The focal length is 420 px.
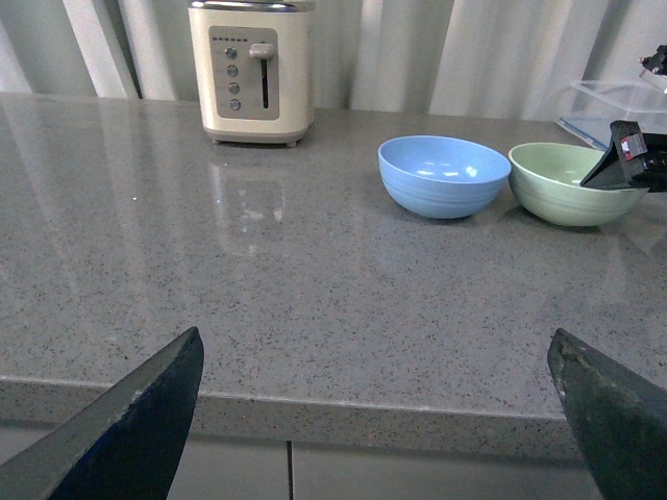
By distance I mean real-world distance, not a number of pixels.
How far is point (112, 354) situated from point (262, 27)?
0.413 meters

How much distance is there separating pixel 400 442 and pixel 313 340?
0.082m

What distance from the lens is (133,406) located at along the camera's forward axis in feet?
0.233

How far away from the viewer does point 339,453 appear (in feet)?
0.830

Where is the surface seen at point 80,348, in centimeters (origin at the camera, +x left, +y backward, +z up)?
(15.9, -25.9, -5.8)

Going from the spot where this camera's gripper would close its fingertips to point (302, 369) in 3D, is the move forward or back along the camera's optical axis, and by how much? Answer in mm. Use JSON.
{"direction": "forward", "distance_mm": 152}

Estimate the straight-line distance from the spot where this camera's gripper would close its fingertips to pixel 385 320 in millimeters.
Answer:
195

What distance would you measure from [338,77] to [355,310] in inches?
24.70

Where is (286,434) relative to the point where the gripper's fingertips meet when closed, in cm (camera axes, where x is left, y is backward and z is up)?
(3.7, -14.7, -8.6)

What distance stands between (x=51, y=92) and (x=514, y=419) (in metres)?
0.988

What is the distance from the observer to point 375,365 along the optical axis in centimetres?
25.9

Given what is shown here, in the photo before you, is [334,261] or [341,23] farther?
[341,23]

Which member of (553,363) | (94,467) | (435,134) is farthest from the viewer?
(435,134)

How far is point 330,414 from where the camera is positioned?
23.8 centimetres

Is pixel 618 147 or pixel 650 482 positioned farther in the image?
pixel 618 147

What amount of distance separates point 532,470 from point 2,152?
2.252 ft

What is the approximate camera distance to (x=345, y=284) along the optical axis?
0.327 metres

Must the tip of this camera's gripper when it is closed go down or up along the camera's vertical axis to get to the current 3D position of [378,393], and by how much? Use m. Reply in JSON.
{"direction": "down", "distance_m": 0.058}

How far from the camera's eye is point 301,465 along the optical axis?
25.8 centimetres

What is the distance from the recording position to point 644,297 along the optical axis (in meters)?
0.330

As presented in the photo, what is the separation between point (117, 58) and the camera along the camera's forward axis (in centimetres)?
76.8

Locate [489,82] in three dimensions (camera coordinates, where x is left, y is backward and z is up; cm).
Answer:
(-29.3, -77.7, 32.7)

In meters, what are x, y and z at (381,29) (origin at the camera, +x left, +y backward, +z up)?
(-0.085, -0.720, 0.395)

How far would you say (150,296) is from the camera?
0.305 metres

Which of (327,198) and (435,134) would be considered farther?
(435,134)

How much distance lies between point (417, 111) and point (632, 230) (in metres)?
0.484

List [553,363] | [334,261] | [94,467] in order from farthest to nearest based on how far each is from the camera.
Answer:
[334,261]
[553,363]
[94,467]
